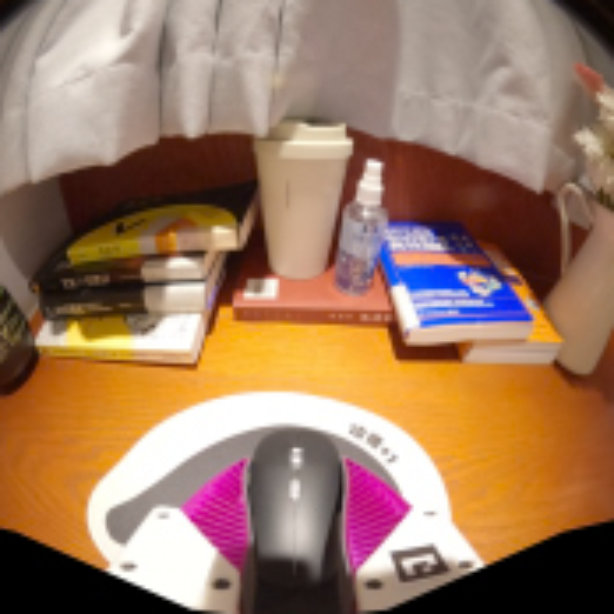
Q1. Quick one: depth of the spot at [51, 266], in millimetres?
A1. Roughly 278 millimetres.

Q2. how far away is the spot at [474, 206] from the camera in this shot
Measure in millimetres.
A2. Somewhere near 393 millimetres.

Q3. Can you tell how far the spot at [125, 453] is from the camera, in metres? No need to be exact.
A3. That's 0.19 metres.

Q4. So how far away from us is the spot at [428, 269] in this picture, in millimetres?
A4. Estimated at 317 millimetres.

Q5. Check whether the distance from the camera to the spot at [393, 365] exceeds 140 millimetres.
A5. Yes.

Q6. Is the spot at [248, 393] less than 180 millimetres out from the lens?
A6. No.

